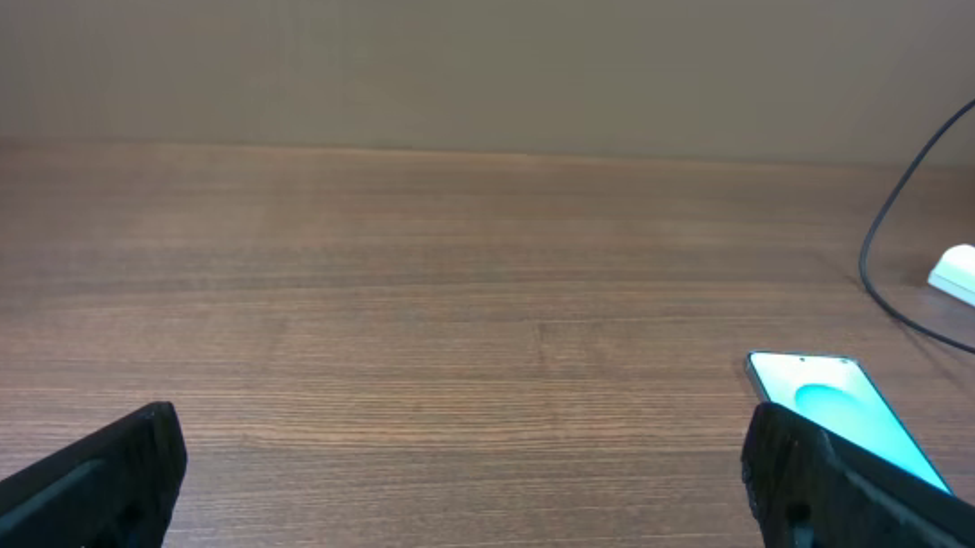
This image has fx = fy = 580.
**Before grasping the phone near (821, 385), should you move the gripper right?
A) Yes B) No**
A)

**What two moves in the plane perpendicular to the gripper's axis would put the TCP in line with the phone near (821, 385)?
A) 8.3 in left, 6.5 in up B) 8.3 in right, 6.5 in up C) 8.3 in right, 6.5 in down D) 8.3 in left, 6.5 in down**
C)

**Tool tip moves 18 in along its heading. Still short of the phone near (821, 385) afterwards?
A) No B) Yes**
A)

